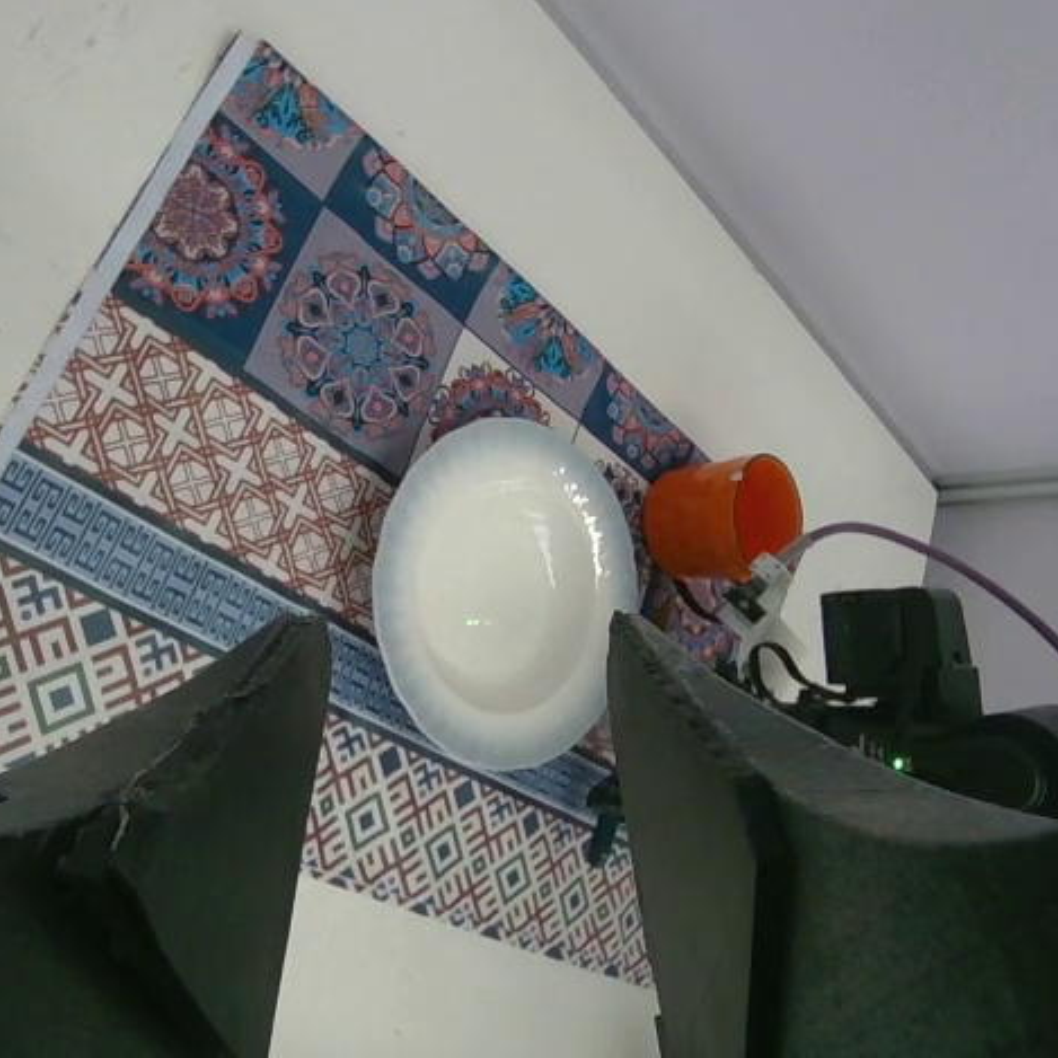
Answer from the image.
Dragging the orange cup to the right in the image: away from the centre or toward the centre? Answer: away from the centre
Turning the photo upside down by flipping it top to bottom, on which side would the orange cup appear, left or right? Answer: right
